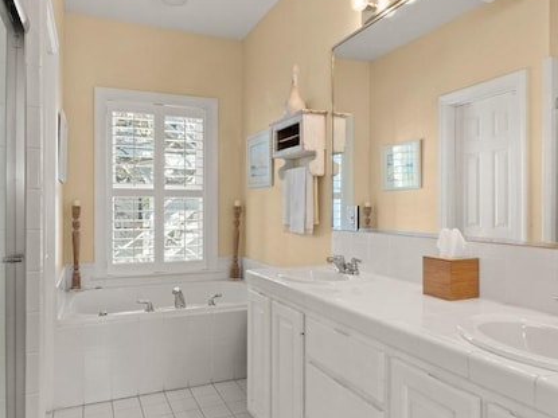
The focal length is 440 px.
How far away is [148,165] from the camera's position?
3770 millimetres

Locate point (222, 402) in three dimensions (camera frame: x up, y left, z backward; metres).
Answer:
(-1.15, 0.34, -2.58)

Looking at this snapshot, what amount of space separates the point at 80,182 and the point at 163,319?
148 centimetres

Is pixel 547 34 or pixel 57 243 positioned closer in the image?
pixel 547 34

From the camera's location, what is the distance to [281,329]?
191 cm

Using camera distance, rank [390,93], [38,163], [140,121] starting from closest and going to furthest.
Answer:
[38,163]
[390,93]
[140,121]

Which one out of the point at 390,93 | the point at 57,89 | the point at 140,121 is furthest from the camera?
the point at 140,121

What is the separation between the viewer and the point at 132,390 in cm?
267

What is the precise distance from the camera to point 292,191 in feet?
9.61

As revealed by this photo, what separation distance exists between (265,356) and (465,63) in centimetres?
153

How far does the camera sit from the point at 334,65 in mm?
2576

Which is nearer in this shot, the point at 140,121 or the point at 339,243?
the point at 339,243

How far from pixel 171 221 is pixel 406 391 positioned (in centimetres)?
300

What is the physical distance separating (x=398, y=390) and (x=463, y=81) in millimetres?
1198

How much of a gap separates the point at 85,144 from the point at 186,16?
1.32 meters

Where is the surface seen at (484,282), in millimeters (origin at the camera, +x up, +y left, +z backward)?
(-268, -741, -1597)

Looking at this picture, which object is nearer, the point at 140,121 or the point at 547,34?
the point at 547,34

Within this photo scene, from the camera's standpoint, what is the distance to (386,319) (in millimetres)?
1296

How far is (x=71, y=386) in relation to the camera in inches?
100

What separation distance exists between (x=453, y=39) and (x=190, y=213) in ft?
8.83

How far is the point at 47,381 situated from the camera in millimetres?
2417

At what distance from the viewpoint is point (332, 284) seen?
1.89m

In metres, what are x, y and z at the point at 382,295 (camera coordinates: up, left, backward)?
(-0.33, -0.39, -1.66)
